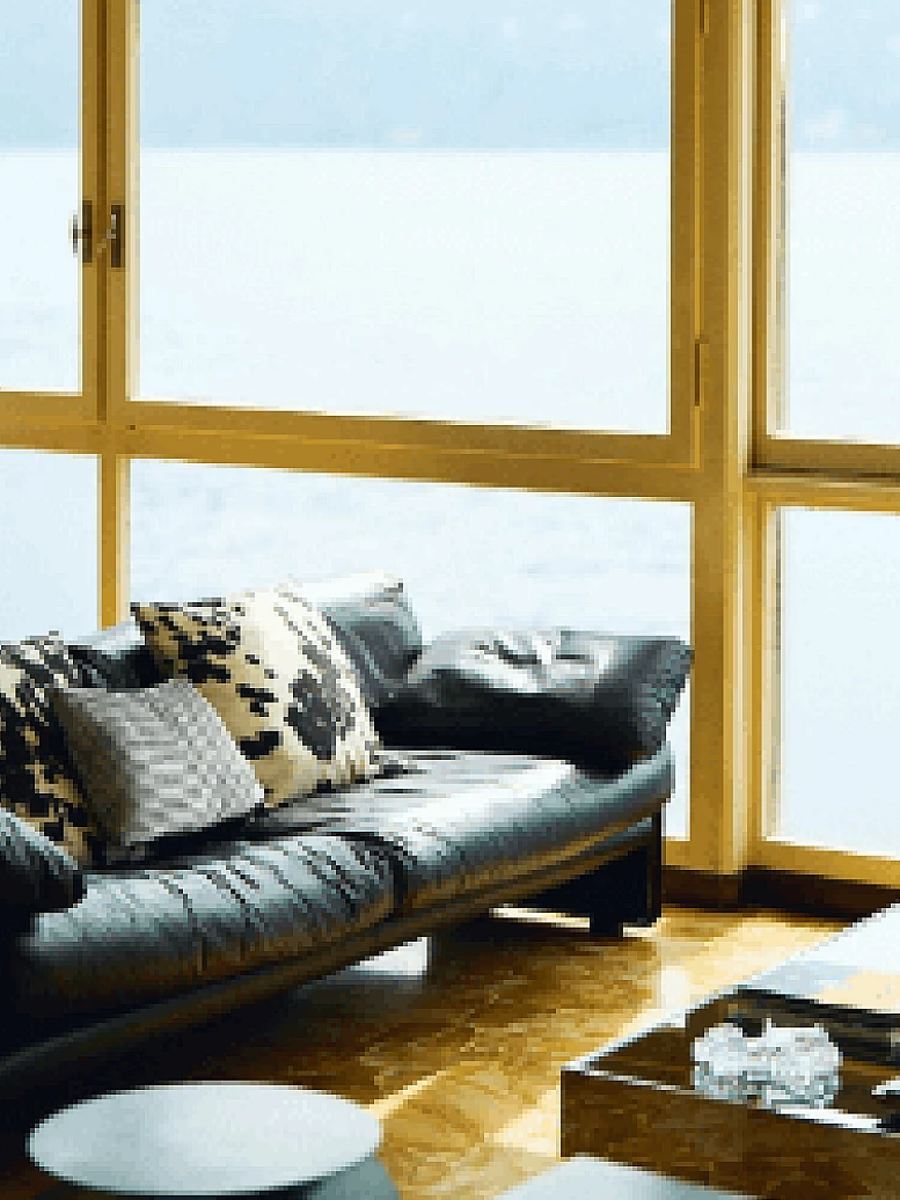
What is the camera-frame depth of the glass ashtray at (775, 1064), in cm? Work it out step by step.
Edge pixels: (691, 1062), (841, 1062)
Physical span across the line of sight ~ 20.7 cm
Apparent span = 841 - 691 = 150 px
Focal length ~ 2650 px
Depth = focal length * physical span / apparent span = 2650 * 20.7 / 150 = 365.7 cm
